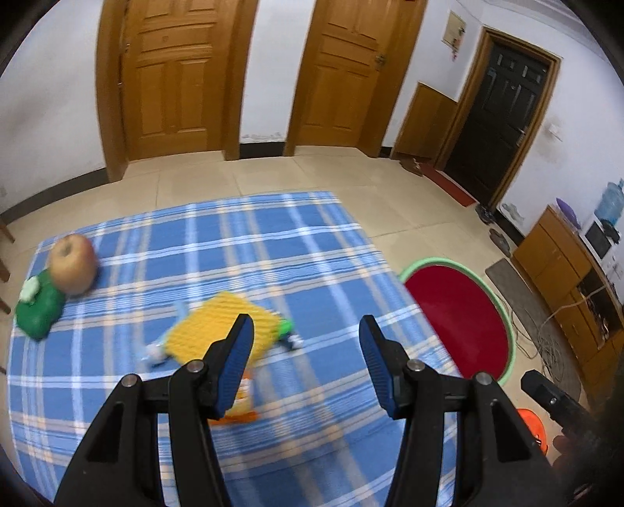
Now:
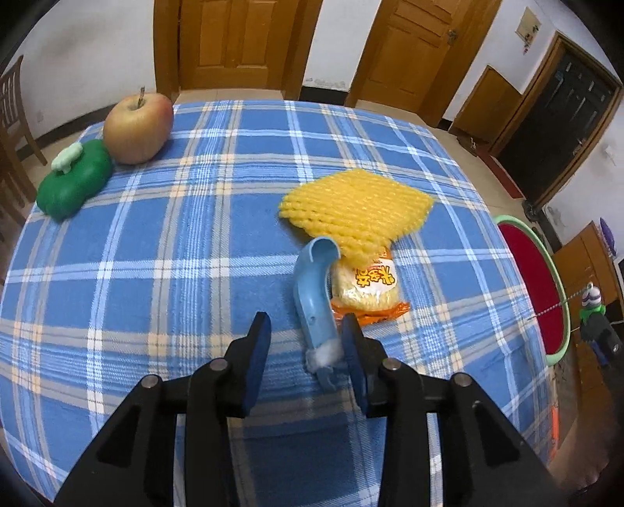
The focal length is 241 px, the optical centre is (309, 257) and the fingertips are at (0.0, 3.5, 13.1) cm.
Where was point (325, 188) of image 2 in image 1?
[192, 323]
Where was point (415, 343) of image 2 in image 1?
[285, 423]
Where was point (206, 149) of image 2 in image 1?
[124, 277]
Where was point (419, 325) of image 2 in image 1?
[288, 410]
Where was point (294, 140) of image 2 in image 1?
[189, 256]
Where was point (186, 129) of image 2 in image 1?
[110, 255]
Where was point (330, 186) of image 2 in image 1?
[196, 321]
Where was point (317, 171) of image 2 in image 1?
[204, 287]
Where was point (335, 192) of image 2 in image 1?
[199, 326]
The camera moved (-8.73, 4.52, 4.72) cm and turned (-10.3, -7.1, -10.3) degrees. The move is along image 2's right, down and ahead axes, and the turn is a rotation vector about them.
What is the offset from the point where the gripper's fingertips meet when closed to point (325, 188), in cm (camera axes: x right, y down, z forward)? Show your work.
Match in image 1: (192, 323)
Lens distortion: too large to triangulate
Depth ≈ 15.1 cm
Right of the camera ≈ 1.0 cm
Down from the camera ≈ -4.5 cm
Offset = (right, down, depth) - fingertips = (1.0, -4.5, 15.1) - (0.0, 3.5, 13.1) = (1.0, -8.0, 2.0) cm
If I closed now, would that point be between the fingertips? no
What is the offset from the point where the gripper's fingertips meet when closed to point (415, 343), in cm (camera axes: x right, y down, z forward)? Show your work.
Match in image 1: (285, 423)
Lens distortion: too large to triangulate
Depth ≈ 13.7 cm
Right of the camera ≈ 6.9 cm
Down from the camera ≈ 5.5 cm
Offset = (right, down, depth) - fingertips = (6.9, 5.5, 13.7) - (0.0, 3.5, 13.1) = (6.9, 2.0, 0.6) cm
If I closed now, would that point be between the fingertips? no
